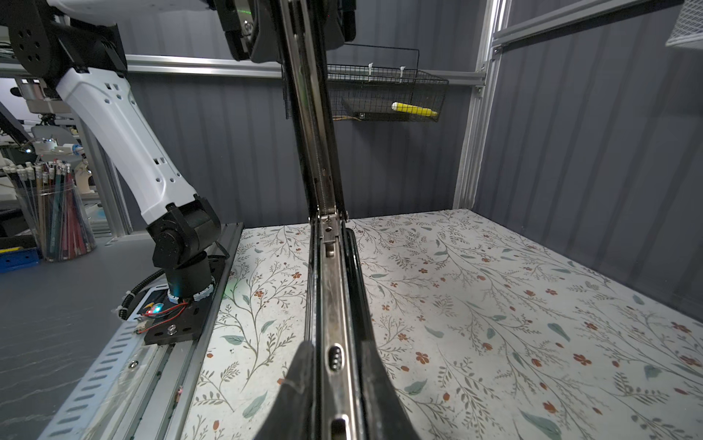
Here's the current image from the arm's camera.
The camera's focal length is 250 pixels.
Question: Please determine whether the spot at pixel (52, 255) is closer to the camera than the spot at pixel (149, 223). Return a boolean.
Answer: false

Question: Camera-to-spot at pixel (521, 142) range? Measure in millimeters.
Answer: roughly 666 millimetres

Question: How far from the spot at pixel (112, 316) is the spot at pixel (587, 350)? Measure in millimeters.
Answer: roughly 675 millimetres

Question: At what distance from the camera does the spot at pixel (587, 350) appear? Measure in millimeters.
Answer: roughly 323 millimetres

